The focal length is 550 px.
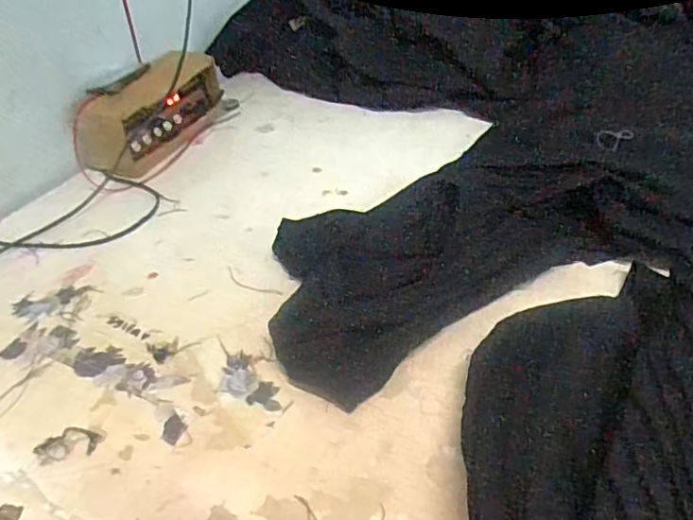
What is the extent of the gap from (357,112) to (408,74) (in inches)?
3.24

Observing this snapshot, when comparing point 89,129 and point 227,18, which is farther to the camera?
point 227,18

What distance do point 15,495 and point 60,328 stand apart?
0.146 meters

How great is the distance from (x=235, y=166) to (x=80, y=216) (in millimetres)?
172

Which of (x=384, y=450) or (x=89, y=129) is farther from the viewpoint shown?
(x=89, y=129)

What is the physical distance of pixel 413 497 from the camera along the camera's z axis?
1.098 feet

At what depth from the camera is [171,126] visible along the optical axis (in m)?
0.672

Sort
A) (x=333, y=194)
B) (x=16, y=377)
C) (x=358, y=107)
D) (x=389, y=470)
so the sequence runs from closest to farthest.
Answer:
(x=389, y=470) < (x=16, y=377) < (x=333, y=194) < (x=358, y=107)

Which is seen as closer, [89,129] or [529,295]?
[529,295]

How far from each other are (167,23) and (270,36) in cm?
15.2

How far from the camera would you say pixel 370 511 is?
329 millimetres

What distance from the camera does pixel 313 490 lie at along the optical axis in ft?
1.123

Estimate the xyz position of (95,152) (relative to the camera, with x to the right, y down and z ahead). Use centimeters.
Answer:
(-27.8, -11.9, 61.3)

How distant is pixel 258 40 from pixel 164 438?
0.608m

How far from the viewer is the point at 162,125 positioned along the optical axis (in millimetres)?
660

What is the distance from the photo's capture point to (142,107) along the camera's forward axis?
0.614 m

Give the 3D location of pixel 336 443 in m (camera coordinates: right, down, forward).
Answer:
(-0.007, 0.121, 0.366)

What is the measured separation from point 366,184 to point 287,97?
10.00 inches

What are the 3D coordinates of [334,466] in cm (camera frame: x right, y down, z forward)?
(-0.8, 13.2, 35.3)

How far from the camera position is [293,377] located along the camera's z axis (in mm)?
406

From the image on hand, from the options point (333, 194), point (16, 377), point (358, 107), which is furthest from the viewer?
point (358, 107)

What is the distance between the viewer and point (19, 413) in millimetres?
401

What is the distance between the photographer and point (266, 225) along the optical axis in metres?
0.550
